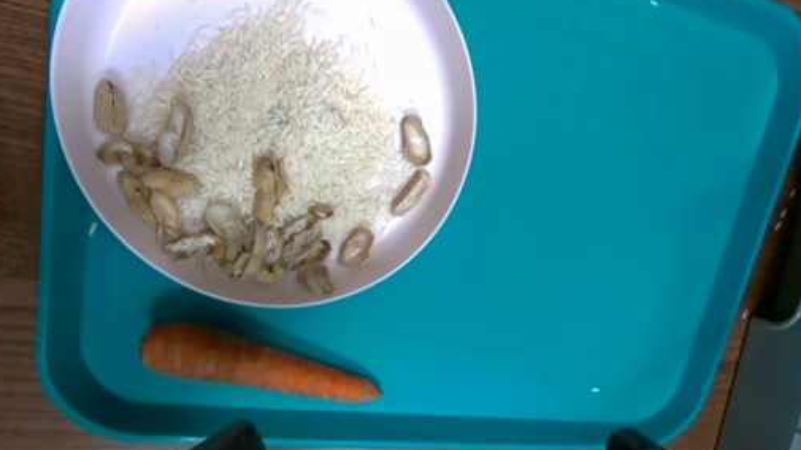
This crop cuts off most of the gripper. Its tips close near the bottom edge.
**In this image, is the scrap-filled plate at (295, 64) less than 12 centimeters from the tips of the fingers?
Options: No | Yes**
No

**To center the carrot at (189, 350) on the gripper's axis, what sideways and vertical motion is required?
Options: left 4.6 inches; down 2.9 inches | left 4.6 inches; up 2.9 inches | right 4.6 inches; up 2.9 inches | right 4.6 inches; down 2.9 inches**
left 4.6 inches; down 2.9 inches

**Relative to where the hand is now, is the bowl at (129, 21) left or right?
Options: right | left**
left

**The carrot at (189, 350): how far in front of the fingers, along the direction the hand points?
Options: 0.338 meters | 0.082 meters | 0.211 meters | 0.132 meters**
0.132 meters

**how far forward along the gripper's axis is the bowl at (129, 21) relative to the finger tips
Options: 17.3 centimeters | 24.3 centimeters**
17.3 centimeters

